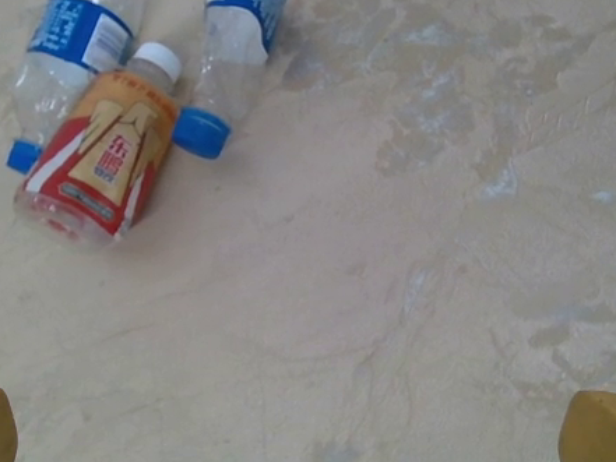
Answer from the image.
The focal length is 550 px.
1. Give me the range from the camera to the spot at pixel (605, 434). (Unit: cm) Reply in plain English.
I'd estimate 8.4 cm.
2. Taking the spot at pixel (393, 397) as the closer one, how much farther is the spot at pixel (355, 143), in cm? Reply in plain English.
4.3 cm more distance.
3. Between the spot at pixel (196, 193) and the spot at pixel (376, 300), which is nearer the lens? Reply in plain English.
The spot at pixel (376, 300) is nearer the lens.
4. Find the depth of the spot at pixel (328, 85). (Unit: cm) Reply in plain English.
Close to 33.0 cm.
5. What's the range from the camera to the spot at pixel (523, 105), in cm? Reply in plain English.
I'd say 29.6 cm.
